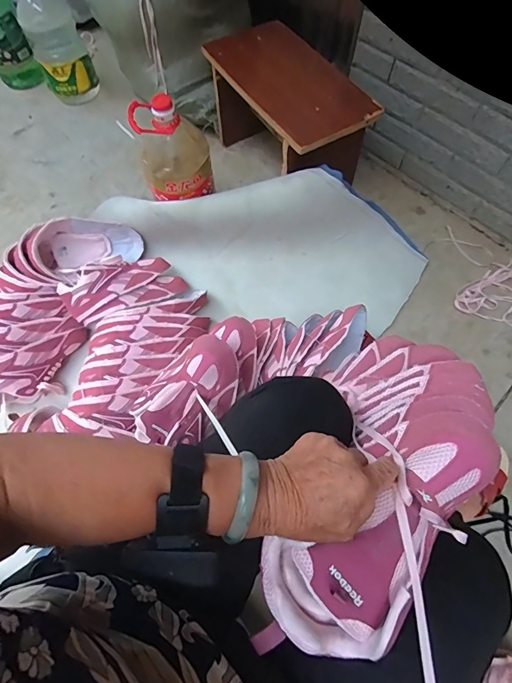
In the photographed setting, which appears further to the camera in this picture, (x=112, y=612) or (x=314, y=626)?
(x=314, y=626)

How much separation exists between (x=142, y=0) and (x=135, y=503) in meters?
1.185

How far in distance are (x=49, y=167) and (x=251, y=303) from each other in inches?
30.63

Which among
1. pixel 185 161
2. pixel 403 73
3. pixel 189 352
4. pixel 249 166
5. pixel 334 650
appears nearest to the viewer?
pixel 334 650

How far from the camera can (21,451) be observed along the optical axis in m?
0.245

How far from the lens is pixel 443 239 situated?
1.026 meters

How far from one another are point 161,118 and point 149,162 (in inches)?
3.94

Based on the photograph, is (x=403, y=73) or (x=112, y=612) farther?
(x=403, y=73)

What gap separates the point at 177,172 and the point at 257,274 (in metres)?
0.305

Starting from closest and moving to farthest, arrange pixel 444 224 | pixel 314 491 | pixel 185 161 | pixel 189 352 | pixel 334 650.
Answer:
pixel 314 491 < pixel 334 650 < pixel 189 352 < pixel 185 161 < pixel 444 224

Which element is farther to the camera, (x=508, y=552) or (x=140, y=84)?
(x=140, y=84)

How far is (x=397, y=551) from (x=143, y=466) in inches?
8.45

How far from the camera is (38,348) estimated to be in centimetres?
80.7

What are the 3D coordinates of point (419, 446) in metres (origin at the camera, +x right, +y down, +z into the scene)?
(0.150, 0.096, 0.350)

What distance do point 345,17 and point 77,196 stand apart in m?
0.874

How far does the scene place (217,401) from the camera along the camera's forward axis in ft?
2.145

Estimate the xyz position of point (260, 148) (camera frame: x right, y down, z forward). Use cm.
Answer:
(1.5, -60.0, 117.2)

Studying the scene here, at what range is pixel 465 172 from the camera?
38.16 inches

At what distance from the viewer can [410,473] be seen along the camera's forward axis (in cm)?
32.9

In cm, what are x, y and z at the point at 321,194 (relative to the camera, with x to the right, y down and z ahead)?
(15.3, -34.7, 89.3)

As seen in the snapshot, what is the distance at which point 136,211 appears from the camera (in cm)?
90.7

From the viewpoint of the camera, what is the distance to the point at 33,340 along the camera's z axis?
2.675 ft

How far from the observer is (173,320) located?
2.756 feet
